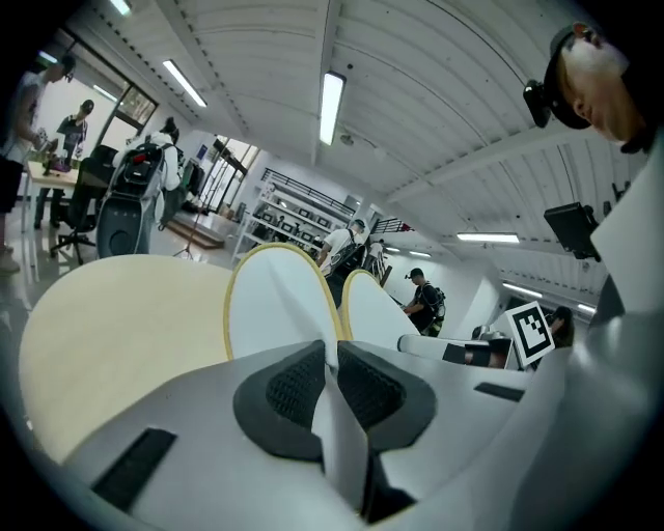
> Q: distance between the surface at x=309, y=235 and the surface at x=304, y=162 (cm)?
~191cm
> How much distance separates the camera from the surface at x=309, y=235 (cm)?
~336cm
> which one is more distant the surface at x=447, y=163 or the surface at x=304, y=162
the surface at x=304, y=162
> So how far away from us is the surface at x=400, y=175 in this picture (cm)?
~269cm
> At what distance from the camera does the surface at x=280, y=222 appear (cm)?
~319cm
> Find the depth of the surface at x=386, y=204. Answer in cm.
~381cm
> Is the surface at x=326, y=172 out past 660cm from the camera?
nope
